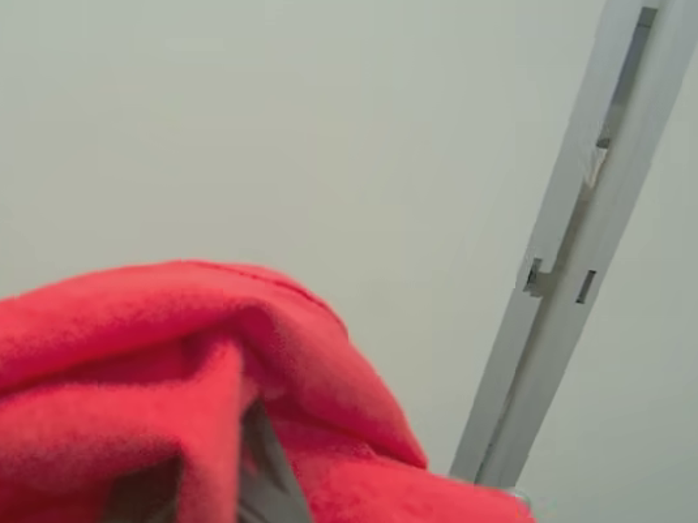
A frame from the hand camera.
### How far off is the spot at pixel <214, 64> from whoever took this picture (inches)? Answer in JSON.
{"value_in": 24.9}

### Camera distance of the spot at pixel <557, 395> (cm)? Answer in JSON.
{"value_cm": 74.8}

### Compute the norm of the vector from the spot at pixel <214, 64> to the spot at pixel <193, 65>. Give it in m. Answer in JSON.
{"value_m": 0.020}

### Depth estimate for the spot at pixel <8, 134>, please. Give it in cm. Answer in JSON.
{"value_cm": 62.6}

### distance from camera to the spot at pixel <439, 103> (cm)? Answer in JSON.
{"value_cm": 66.6}

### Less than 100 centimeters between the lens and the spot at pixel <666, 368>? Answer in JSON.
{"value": true}

